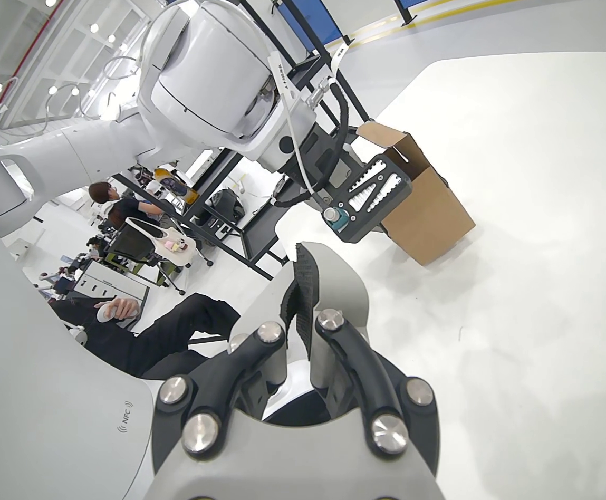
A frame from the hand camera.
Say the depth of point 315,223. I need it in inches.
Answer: Point 315,223 sits about 22.8 inches away.
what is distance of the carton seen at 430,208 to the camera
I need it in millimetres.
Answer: Its depth is about 278 millimetres.
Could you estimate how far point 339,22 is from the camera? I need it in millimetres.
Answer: Approximately 2521 millimetres.
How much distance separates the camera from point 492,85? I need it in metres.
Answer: The depth is 0.415 metres.
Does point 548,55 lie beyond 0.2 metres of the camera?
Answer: Yes.
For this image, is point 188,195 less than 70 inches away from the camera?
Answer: Yes.
